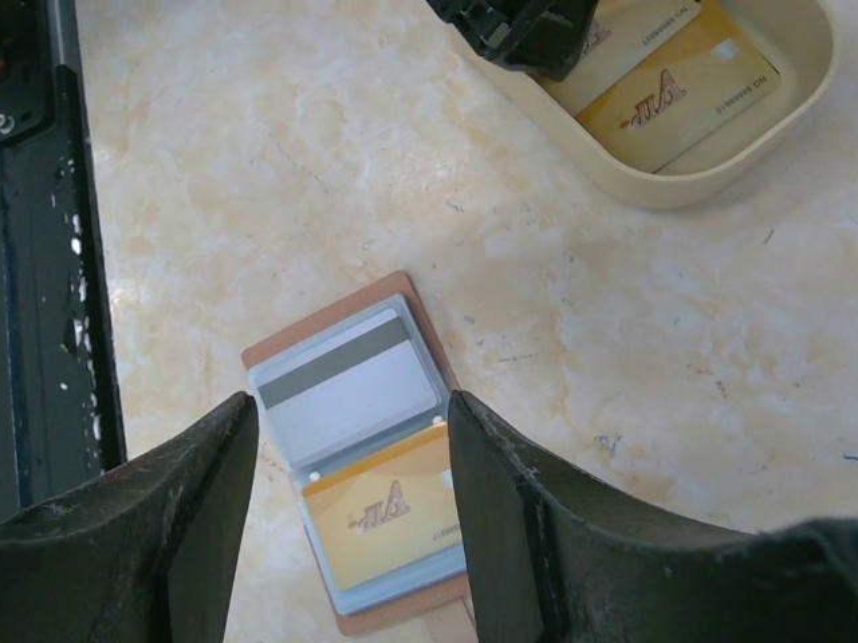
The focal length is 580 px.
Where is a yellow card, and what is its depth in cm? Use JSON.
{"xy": [704, 77], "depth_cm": 26.9}
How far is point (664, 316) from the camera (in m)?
0.27
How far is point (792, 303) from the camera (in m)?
0.25
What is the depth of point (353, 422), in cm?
29.3
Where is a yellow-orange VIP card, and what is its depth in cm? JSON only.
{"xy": [381, 505], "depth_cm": 28.3}
